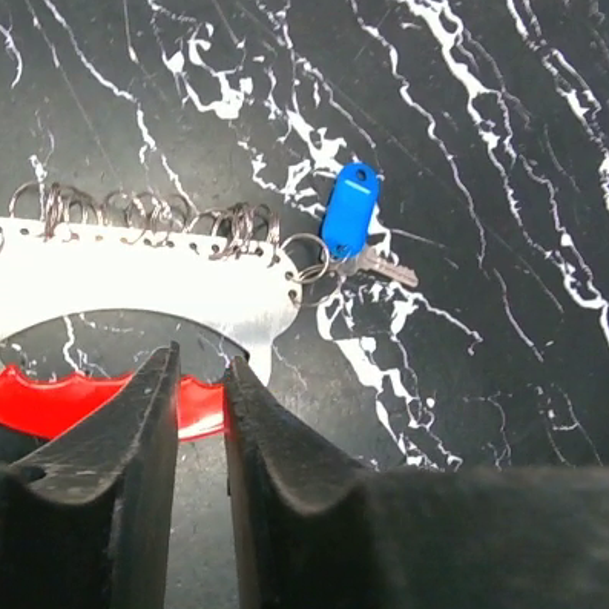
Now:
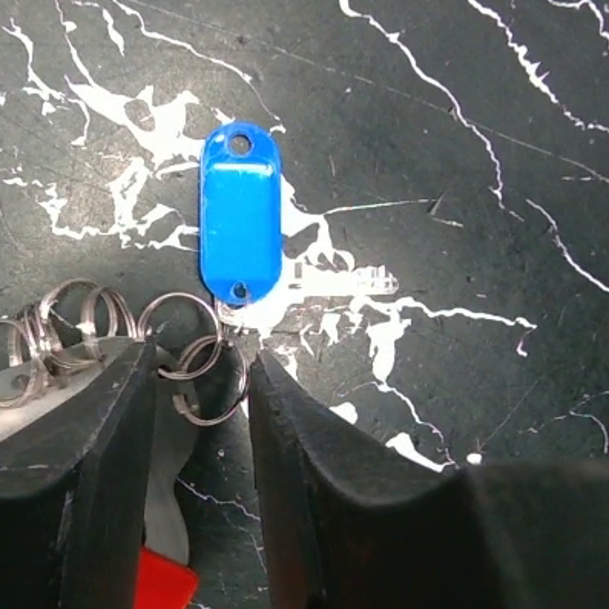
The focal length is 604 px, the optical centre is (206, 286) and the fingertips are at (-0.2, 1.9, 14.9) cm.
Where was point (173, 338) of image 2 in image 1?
[296, 260]
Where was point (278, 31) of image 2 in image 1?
[395, 129]
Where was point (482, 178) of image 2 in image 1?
[474, 247]
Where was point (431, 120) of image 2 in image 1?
[457, 206]
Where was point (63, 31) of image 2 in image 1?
[292, 83]
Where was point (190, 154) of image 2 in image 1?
[334, 170]
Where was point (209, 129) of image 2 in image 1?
[347, 162]
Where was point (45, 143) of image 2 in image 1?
[264, 132]
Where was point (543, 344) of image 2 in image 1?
[483, 352]
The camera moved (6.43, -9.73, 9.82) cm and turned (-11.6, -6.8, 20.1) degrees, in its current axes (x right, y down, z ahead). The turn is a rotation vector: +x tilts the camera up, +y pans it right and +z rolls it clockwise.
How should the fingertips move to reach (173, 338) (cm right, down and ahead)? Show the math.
Match in image 1: (296, 260)
Lens distortion: small
With the camera's turn undone = (296, 260) rotated by (11.6, 6.8, -20.1) degrees = (337, 90)
Parallax in y = 90 − 338 = -248 px
Pixels from centre = 90 − 286 = -196 px
Depth = (focal length × move down − pixels from centre × move ahead) ÷ parallax = (604 × (-9.73) − (-196) × 9.82) ÷ (-248) = (-5876.92 − (-1924.72)) ÷ (-248) = -3952.2 ÷ (-248) = 15.9 cm
Right of the camera = (x − centre x) × depth ÷ focal length = (173 − 206) × 15.9 ÷ 604 = -0.9 cm
Down from the camera = (y − centre y) × depth ÷ focal length = (338 − 286) × 15.9 ÷ 604 = 1.4 cm
Offset = (right, down, depth) − fingertips = (-0.9, 1.4, 15.9) − (-0.2, 1.9, 14.9) = (-0.7, -0.5, 1.0) cm
Is that point where the fingertips would close? maybe
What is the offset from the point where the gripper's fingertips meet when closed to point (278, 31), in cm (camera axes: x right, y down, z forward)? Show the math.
Match in image 1: (395, 129)
Lens distortion: small
With the camera's turn undone = (395, 129) rotated by (11.6, 6.8, -20.1) degrees = (398, -97)
Parallax in y = -97 − 31 = -128 px
Pixels from centre = -97 − 286 = -383 px
Depth = (focal length × move down − pixels from centre × move ahead) ÷ parallax = (604 × (-9.73) − (-383) × 9.82) ÷ (-128) = (-5876.92 − (-3761.06)) ÷ (-128) = -2115.86 ÷ (-128) = 16.5 cm
Right of the camera = (x − centre x) × depth ÷ focal length = (278 − 206) × 16.5 ÷ 604 = 2.0 cm
Down from the camera = (y − centre y) × depth ÷ focal length = (31 − 286) × 16.5 ÷ 604 = -7.0 cm
Offset = (right, down, depth) − fingertips = (2.0, -7.0, 16.5) − (-0.2, 1.9, 14.9) = (2.2, -8.9, 1.6) cm
Is that point where the fingertips would close? no
